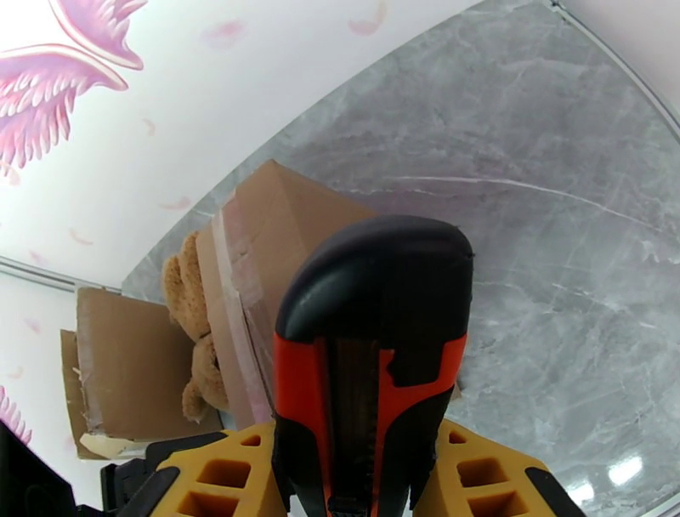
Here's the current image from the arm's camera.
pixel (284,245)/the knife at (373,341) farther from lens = pixel (284,245)
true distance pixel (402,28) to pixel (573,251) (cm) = 40
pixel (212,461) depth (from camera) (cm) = 7
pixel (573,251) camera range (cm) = 30
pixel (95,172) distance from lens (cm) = 50
